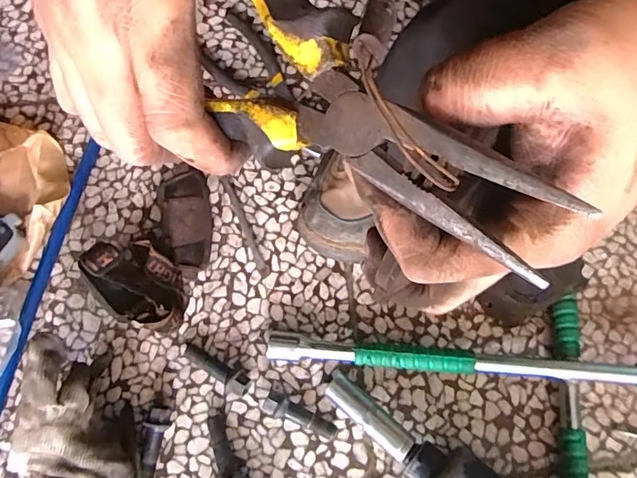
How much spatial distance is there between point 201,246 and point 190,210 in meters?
0.036

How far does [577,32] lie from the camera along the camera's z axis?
0.415ft

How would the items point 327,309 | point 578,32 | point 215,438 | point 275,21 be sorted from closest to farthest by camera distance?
1. point 578,32
2. point 275,21
3. point 215,438
4. point 327,309

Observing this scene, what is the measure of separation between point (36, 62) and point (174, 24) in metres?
0.459

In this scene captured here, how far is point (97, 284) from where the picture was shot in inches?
15.65

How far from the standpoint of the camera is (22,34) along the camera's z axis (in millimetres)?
514

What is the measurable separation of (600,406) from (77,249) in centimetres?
48.5

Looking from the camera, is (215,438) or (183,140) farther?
(215,438)

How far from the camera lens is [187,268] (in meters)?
0.430

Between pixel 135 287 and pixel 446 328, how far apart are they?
27.0 cm

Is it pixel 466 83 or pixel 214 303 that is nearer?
pixel 466 83

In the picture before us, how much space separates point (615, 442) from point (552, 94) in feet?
1.242

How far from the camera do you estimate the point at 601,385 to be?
40.3 cm

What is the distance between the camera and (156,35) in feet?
0.464

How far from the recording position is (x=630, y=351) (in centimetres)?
41.3

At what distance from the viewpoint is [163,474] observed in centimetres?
39.2

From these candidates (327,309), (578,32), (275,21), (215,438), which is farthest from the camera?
(327,309)

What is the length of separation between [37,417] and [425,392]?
11.57 inches

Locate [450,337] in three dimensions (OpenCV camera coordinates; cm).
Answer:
(11.6, 8.7, 41.9)

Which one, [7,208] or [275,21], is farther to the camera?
[7,208]

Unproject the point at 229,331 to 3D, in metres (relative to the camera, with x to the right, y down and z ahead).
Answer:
(-0.079, 0.082, 0.423)

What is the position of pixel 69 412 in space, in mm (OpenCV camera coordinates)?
(-175, 122, 334)

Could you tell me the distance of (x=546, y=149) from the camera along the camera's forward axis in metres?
0.147
